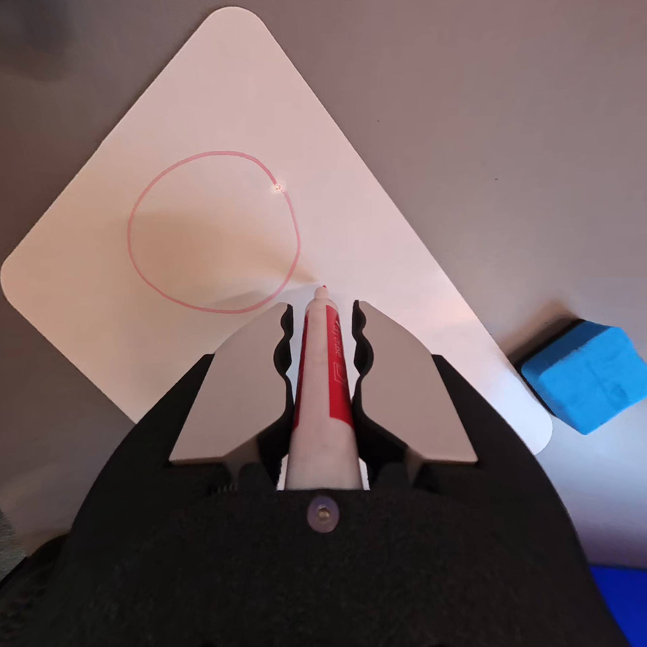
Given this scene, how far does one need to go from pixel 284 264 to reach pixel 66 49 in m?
0.166

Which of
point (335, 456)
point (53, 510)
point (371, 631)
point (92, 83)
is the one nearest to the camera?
point (371, 631)

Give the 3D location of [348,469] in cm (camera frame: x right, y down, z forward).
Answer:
(0.6, 3.4, 6.3)

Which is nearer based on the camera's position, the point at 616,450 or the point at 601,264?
the point at 601,264

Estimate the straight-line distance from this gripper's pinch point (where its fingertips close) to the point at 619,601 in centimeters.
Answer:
28.3

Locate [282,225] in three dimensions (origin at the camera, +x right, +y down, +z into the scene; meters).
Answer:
(-0.025, -0.059, 0.165)

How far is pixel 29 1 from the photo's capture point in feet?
0.479

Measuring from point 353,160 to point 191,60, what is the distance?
102 mm

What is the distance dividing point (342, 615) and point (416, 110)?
197 mm

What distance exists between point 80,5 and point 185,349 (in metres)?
0.196

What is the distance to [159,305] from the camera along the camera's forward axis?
0.181 m

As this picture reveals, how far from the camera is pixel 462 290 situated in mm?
167

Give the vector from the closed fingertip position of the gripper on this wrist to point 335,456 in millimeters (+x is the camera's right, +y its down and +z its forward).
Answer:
(3, 40, -80)

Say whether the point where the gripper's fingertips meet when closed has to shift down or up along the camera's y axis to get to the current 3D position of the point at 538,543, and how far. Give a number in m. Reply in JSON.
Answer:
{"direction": "down", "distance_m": 0.048}

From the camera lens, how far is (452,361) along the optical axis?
6.98 inches

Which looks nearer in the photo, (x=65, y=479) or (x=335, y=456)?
(x=335, y=456)

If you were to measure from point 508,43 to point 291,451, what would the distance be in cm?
21.4

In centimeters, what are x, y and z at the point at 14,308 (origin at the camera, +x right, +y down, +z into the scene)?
(-21.3, -1.0, 18.7)

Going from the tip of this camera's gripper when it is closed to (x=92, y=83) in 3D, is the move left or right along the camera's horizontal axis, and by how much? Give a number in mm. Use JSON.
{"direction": "left", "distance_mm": 130}

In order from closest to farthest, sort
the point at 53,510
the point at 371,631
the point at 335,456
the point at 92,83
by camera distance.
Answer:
1. the point at 371,631
2. the point at 335,456
3. the point at 92,83
4. the point at 53,510

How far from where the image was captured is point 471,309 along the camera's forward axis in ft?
0.554

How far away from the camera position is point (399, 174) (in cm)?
15.5

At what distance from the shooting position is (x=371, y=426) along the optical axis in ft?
0.229

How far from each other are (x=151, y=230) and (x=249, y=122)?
88mm

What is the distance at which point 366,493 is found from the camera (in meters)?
0.052

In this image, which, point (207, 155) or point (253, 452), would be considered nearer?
point (253, 452)

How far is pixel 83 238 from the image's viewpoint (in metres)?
0.173
